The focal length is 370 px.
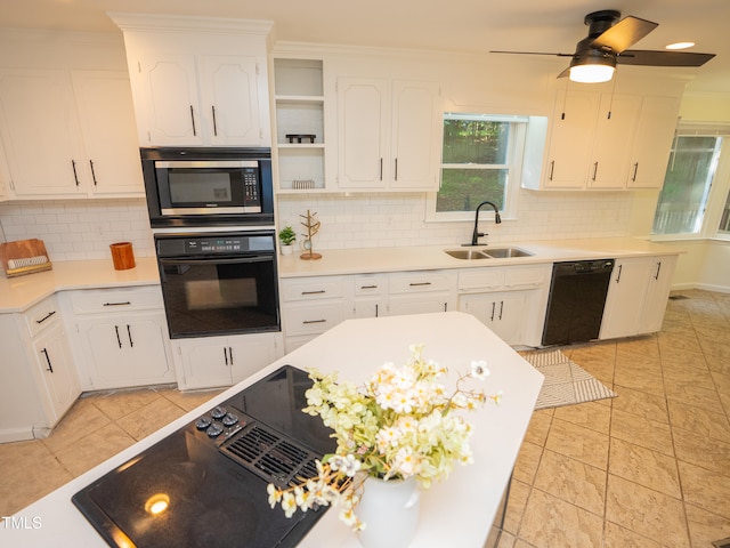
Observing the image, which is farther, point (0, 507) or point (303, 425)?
point (0, 507)

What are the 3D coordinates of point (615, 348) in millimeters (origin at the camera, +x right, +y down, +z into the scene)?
(2356, 703, 3506)

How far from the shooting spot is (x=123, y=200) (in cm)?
291

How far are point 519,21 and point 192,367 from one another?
10.1 feet

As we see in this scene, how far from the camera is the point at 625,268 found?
11.0 feet

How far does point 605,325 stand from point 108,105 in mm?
4416

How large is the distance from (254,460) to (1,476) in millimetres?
2111

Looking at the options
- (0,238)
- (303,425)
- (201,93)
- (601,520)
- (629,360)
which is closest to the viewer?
(303,425)

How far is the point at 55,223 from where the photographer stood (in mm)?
2857

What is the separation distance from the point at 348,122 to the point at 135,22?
1390mm

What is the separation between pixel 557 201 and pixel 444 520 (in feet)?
11.9

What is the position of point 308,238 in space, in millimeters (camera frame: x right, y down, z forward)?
(-487, -310, 3217)

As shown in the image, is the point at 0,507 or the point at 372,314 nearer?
the point at 0,507

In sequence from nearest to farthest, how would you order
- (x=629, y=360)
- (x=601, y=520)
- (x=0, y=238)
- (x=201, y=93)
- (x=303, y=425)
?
(x=303, y=425) < (x=601, y=520) < (x=201, y=93) < (x=0, y=238) < (x=629, y=360)

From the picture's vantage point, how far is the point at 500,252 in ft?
11.8

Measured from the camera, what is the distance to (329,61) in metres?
2.67

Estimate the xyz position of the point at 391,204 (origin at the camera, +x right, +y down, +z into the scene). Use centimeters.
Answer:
(24, -63, 338)

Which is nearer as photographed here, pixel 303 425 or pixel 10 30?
pixel 303 425

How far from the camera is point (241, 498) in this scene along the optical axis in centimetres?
91

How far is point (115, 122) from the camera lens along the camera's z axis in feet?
8.38

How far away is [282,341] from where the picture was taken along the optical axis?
2752 millimetres

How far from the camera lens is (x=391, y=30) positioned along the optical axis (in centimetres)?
236

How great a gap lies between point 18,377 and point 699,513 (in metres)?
3.80
